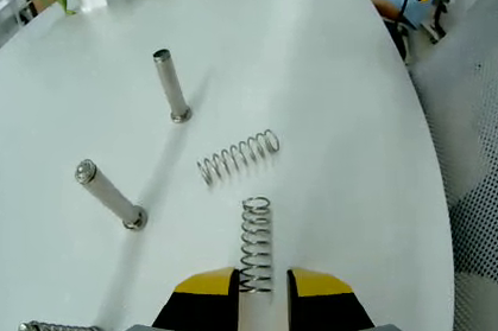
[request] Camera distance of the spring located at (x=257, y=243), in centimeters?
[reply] 13.4 centimeters or so.
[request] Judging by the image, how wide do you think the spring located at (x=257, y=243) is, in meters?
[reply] About 0.017 meters.
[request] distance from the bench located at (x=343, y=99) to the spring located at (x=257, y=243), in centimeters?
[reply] 13.7 centimeters
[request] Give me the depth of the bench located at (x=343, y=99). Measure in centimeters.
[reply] About 19.7 centimeters.
